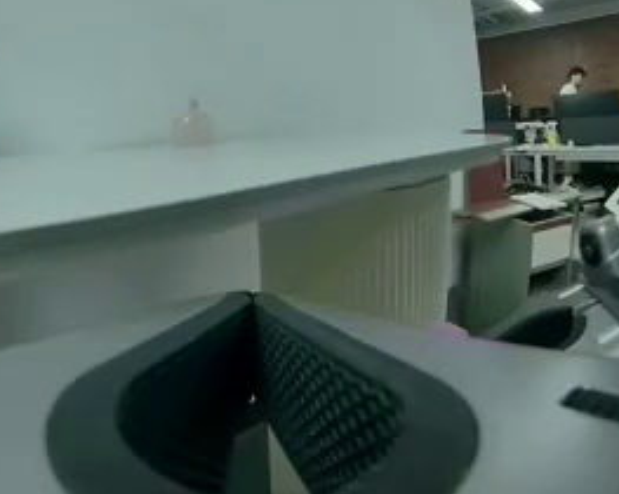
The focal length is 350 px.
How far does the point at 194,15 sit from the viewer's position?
575 millimetres

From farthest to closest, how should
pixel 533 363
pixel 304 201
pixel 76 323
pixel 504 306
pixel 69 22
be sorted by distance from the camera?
1. pixel 504 306
2. pixel 76 323
3. pixel 69 22
4. pixel 304 201
5. pixel 533 363

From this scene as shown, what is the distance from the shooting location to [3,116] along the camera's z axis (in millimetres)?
420

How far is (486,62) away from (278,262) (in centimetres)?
552.7

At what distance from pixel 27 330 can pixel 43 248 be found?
60.2 cm

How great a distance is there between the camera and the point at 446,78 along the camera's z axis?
1.270 meters

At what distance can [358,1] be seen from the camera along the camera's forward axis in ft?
2.842

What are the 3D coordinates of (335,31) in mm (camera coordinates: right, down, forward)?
(85, -564, 832)

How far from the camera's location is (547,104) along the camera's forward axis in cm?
420.4

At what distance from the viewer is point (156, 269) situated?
2.272 feet

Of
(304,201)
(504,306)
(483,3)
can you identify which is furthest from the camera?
(483,3)

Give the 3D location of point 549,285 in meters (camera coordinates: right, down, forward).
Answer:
(0.889, 0.194, 1.292)

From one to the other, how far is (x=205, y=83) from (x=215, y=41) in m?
0.096

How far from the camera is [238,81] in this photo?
26.93 inches

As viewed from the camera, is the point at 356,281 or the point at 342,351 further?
the point at 356,281

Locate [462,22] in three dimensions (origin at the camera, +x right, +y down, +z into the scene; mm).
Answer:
(726, -939, 1324)

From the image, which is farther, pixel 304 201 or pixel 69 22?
pixel 69 22

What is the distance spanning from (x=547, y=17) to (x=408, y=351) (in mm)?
5754

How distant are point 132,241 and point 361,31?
98.8cm

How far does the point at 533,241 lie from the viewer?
116.5 cm

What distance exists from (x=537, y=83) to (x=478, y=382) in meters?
5.591

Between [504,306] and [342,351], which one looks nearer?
[342,351]

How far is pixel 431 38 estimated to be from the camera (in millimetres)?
1161
